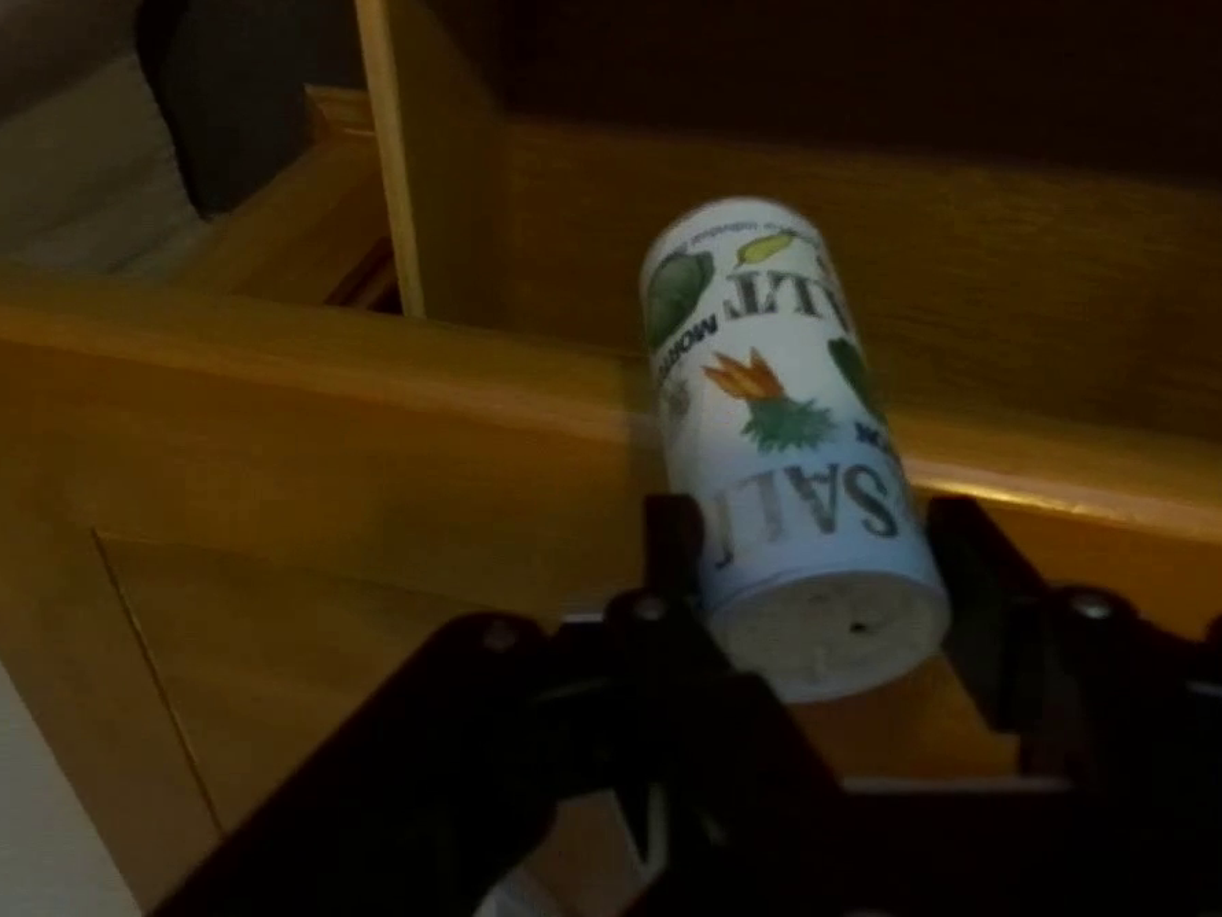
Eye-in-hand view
**Estimate depth: the white container at [817, 575].
[A] 148 mm
[B] 274 mm**
[A] 148 mm

**The white container at [817, 575]: how long?
[A] 47 mm
[B] 200 mm
[C] 97 mm**
[C] 97 mm

**How much jaw opening does the white container at [817, 575] require?
[A] 55 mm
[B] 37 mm**
[B] 37 mm

